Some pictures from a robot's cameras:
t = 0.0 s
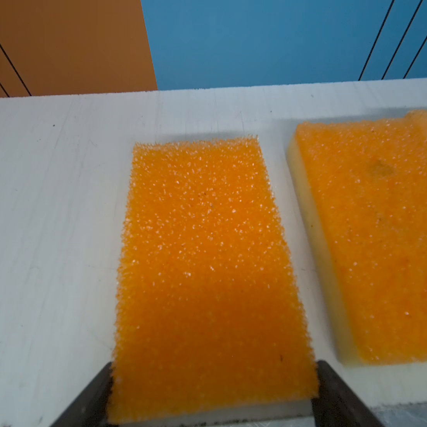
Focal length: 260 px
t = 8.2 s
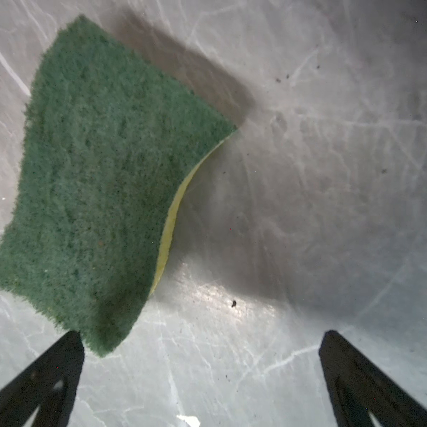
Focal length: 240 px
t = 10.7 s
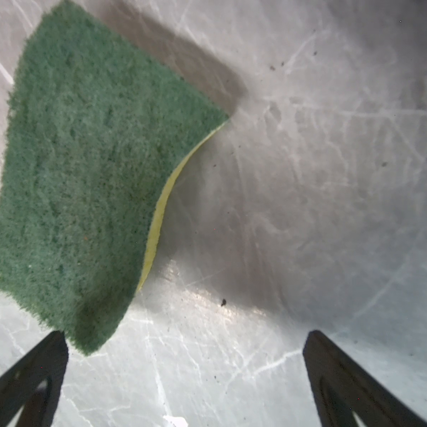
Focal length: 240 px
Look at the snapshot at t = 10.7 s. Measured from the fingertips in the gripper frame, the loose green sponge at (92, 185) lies 3.4cm to the left, 5.4cm up and 2.1cm forward.
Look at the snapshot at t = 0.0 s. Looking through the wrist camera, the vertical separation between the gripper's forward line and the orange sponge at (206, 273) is 2.8cm up.
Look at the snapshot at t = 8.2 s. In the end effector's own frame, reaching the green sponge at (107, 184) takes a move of 3.6cm to the left, 5.3cm up and 2.4cm forward.
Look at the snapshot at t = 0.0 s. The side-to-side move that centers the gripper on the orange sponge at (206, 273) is 0.4cm to the left.
